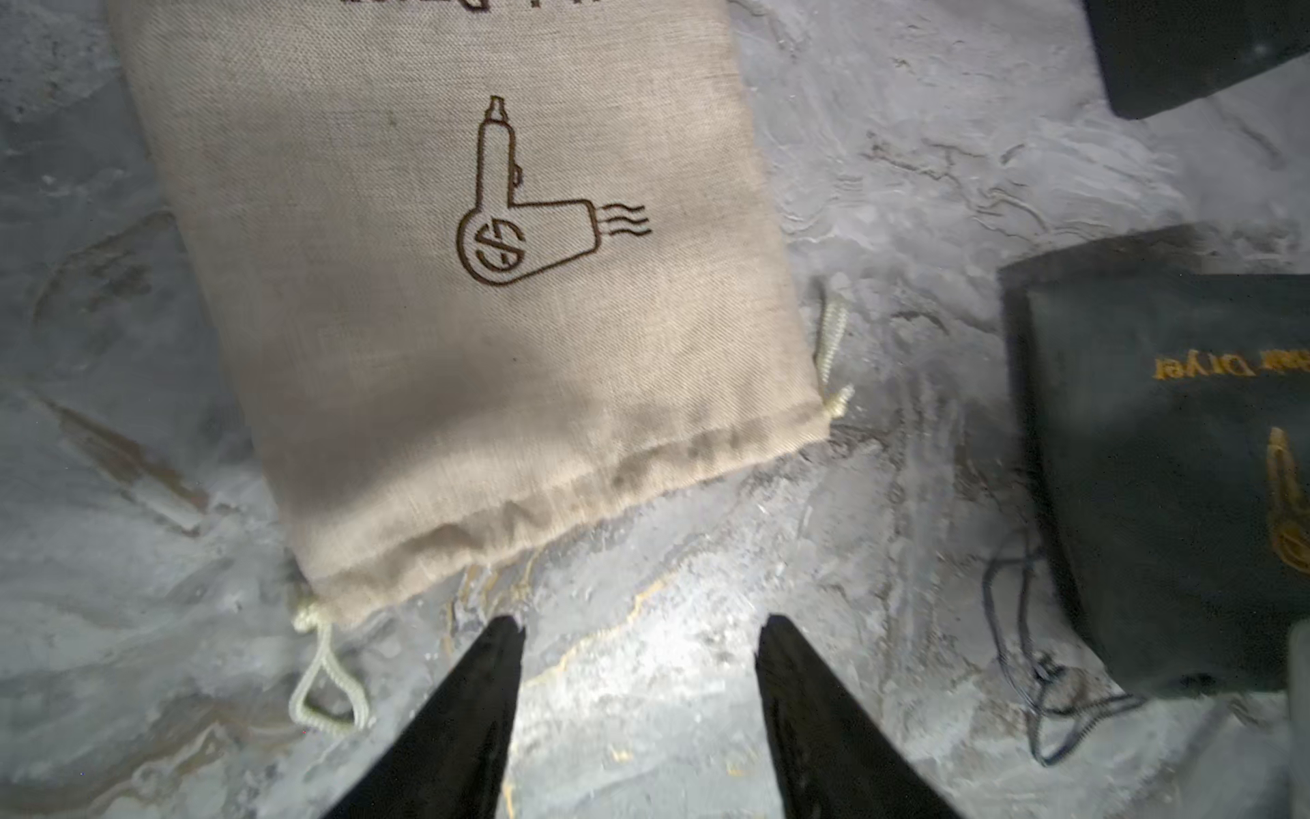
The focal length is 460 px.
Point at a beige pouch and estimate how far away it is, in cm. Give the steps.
Location: (461, 318)
Endpoints: (228, 366), (775, 223)
Size in the image = sqrt((775 - 228)^2 + (366 - 223)^2) = 565 px
Physical size ≈ 20.2 cm
Depth = focal length * physical size / size in the image = 460 * 20.2 / 565 = 16.4 cm
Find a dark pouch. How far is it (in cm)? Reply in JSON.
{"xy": [1162, 461], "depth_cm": 23.7}
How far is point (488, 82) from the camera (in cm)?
16.9
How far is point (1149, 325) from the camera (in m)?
0.249
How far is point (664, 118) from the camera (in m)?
0.185
